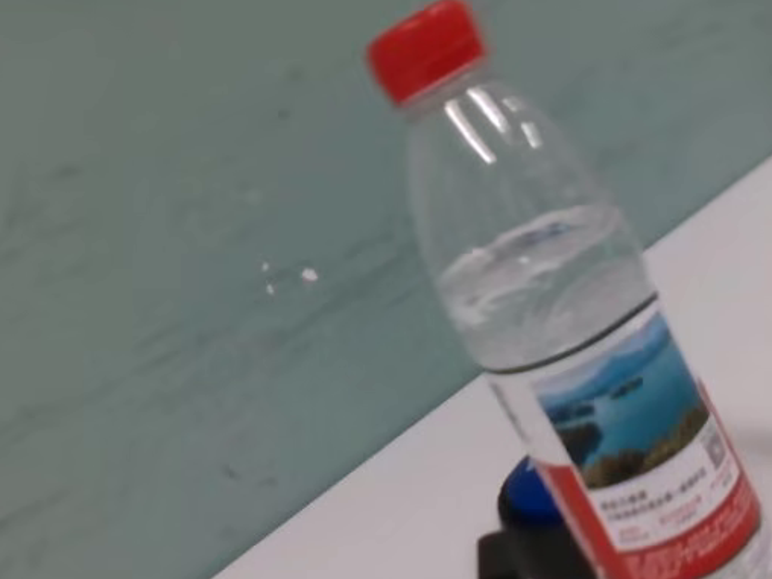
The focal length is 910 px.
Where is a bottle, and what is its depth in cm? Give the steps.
Pixel: (531, 251)
Edge pixels: (476, 360), (645, 270)
Apparent span = sqrt((645 - 476)**2 + (360 - 270)**2) = 191 px
Real span ~ 5.8 cm
Distance = focal length * real span / apparent span = 910 * 5.8 / 191 = 27.6 cm
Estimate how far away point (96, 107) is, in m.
0.50
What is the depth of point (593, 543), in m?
0.30
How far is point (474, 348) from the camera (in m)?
0.28
